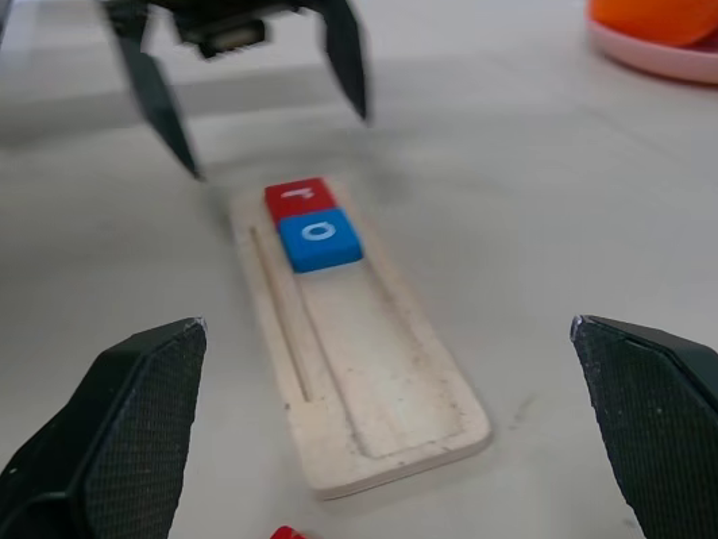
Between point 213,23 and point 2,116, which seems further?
point 2,116

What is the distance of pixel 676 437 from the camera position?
2.84 inches

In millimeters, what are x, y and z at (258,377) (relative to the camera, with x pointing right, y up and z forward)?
(-35, -38, 183)

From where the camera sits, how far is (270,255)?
23.0 cm

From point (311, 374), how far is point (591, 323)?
10.6 centimetres

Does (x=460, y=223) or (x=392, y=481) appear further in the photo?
(x=460, y=223)

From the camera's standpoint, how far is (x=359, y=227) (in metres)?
0.247

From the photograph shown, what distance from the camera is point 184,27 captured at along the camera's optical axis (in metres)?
0.235

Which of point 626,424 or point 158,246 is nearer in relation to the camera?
point 626,424

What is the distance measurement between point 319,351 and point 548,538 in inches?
3.57

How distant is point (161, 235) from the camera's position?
9.77 inches

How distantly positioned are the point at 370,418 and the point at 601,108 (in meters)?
0.276

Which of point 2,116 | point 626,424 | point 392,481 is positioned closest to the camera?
point 626,424

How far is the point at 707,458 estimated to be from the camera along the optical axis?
0.066m

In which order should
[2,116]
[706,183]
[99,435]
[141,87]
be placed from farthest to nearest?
1. [2,116]
2. [706,183]
3. [141,87]
4. [99,435]

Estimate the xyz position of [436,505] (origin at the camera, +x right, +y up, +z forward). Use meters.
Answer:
(0.021, -0.065, 0.146)

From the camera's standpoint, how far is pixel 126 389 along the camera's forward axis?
67mm

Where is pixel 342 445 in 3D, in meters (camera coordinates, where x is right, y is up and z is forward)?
(-0.005, -0.053, 0.159)

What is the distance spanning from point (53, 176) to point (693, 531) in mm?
325

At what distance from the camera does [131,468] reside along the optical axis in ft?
0.215

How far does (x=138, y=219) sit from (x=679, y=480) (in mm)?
247

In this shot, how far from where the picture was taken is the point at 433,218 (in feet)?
0.829

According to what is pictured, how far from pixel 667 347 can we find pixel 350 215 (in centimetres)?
18.8
